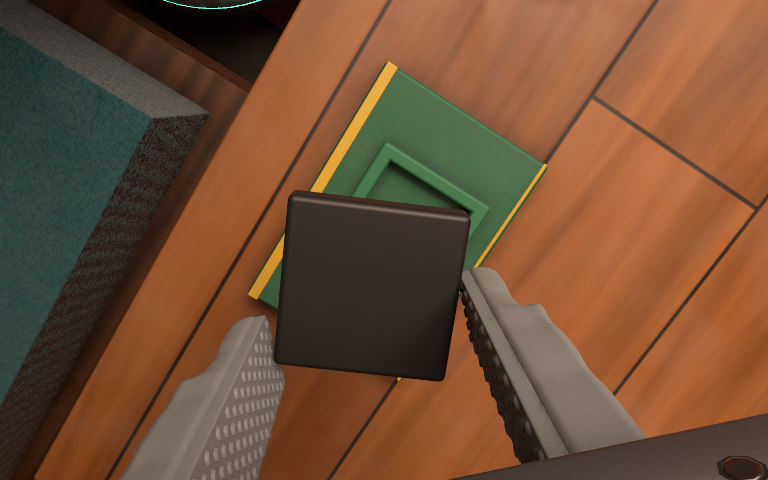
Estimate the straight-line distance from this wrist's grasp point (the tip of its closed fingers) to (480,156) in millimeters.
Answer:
165

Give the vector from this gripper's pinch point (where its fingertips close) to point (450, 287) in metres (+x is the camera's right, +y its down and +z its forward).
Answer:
(0.023, -0.014, -0.013)

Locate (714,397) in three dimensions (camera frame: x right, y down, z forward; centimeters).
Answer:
(20.6, 9.8, 36.9)

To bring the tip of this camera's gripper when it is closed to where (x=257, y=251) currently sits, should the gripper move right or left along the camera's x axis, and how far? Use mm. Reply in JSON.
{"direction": "left", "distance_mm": 69}

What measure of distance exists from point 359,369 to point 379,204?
0.050 meters

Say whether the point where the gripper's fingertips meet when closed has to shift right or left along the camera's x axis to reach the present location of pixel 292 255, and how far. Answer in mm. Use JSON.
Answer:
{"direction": "left", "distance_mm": 22}

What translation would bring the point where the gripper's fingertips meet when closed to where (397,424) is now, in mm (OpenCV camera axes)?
(13, 88, 186)

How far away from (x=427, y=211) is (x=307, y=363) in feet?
0.188

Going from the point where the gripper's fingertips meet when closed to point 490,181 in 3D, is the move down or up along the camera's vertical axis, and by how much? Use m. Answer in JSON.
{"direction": "up", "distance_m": 0.059}

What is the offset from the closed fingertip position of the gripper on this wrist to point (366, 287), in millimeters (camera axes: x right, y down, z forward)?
(-1, -14, -14)

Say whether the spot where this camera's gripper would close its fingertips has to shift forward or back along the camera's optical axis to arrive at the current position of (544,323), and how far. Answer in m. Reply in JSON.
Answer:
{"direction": "back", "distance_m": 0.052}

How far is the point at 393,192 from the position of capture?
324mm

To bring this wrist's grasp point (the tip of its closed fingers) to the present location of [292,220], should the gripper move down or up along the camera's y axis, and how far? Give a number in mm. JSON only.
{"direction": "up", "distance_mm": 33}

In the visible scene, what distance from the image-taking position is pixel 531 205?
339 millimetres

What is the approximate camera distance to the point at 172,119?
0.663m

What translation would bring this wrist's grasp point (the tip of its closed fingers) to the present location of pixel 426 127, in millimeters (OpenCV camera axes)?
(27, -88, 133)

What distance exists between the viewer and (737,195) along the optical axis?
0.340m

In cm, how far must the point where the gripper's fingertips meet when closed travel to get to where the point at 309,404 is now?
20.1

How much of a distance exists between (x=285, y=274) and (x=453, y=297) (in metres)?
0.049

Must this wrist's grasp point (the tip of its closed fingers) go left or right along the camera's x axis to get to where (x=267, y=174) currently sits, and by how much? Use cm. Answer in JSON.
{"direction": "left", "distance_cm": 6.1}
